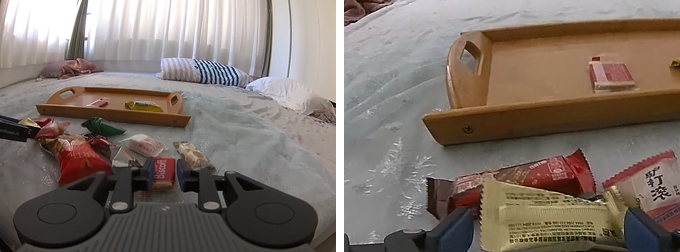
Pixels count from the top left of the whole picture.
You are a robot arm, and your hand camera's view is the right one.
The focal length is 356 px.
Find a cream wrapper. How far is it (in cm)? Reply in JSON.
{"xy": [550, 218], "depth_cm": 15.3}
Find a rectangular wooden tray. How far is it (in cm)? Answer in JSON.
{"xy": [628, 112], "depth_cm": 26.0}
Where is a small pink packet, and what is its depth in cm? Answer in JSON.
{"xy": [611, 75], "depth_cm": 31.7}
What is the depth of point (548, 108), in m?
0.251
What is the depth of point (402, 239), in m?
0.092
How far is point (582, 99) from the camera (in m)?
0.253
